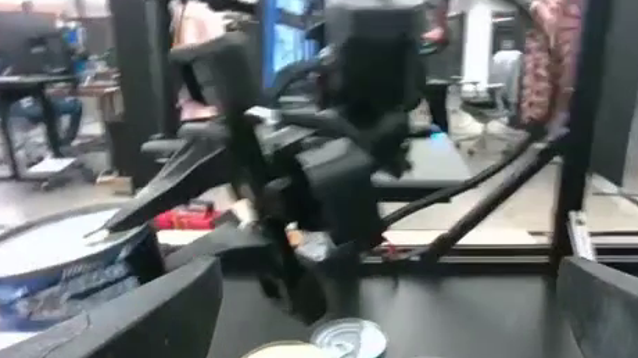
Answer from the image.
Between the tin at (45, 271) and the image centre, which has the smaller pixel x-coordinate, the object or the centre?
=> the object
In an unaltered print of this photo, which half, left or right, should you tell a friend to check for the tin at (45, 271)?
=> left
